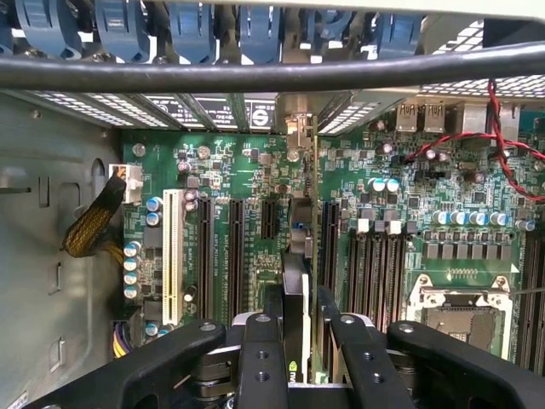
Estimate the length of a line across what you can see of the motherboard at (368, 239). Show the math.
True size ≈ 28.1 cm
Edge pixels: (124, 229), (533, 247)
Size in pixels = sqrt((533 - 124)^2 + (247 - 229)^2) = 409 px
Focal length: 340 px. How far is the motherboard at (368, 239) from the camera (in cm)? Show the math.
Depth = focal length * true size / size in pixels = 340 * 28.1 / 409 = 23.4 cm
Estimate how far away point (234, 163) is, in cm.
22.3
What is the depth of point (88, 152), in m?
0.19
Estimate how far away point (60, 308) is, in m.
0.17
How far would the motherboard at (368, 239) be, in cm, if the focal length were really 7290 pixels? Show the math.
Depth = focal length * true size / size in pixels = 7290 * 28.1 / 409 = 500.9 cm
